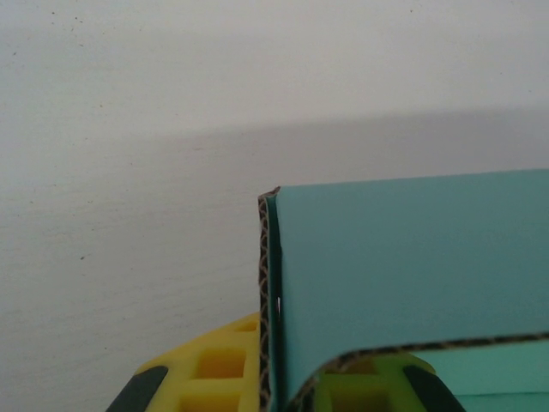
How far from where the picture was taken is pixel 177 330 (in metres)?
0.13

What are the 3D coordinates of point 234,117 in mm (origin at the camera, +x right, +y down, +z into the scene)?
(-18, -44, 166)

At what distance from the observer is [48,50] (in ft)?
0.50

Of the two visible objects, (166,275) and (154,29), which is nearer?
(166,275)

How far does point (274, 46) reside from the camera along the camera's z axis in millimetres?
188

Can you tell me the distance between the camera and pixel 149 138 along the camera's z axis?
5.95 inches

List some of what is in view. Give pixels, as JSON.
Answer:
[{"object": "paper box", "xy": [413, 275]}]

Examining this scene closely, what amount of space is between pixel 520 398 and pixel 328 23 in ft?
0.69

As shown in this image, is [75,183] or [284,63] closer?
[75,183]

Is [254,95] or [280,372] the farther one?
[254,95]

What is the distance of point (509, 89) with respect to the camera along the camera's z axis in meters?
0.23

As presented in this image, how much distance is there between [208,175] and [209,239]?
29mm

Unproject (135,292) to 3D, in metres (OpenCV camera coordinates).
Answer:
(-0.052, 0.033, 0.129)

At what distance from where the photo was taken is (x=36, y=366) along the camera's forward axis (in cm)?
11.3

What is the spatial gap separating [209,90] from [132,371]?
12.8 cm

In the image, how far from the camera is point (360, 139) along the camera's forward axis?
0.596 feet

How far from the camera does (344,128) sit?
0.18 meters

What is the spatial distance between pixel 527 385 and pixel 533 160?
14.4 cm
